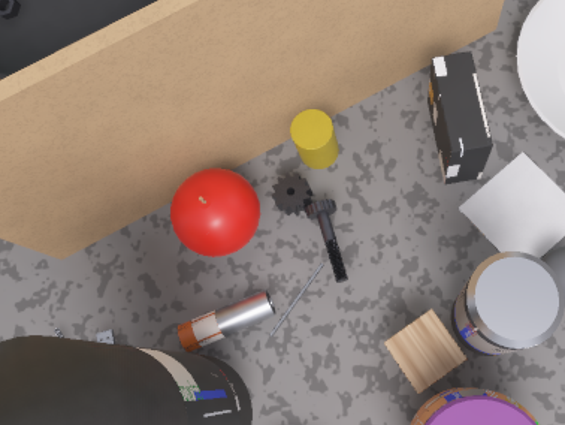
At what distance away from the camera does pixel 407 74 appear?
53.7 cm

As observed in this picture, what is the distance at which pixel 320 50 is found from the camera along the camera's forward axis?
17.19 inches

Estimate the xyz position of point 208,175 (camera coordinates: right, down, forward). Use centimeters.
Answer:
(-5.3, -2.7, 49.0)

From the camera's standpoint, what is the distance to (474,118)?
1.447 feet

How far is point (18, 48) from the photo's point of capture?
0.43 metres

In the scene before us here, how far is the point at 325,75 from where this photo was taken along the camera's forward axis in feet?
1.55

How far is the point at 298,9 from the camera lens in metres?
0.38

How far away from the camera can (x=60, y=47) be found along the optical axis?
1.429ft

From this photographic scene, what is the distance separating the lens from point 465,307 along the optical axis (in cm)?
37.5

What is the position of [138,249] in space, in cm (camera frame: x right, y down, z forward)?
(-11.3, 2.8, 54.5)

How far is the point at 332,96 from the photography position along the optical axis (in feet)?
1.67
